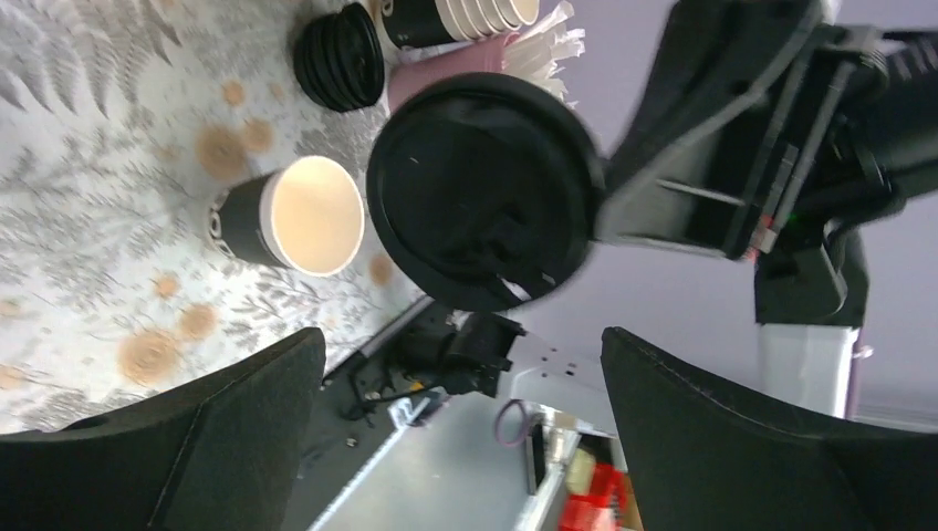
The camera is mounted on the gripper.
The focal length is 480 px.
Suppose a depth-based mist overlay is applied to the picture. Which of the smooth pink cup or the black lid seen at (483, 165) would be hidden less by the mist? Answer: the black lid
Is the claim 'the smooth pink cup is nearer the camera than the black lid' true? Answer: no
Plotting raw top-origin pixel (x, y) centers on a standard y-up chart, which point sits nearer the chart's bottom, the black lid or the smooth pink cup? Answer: the smooth pink cup
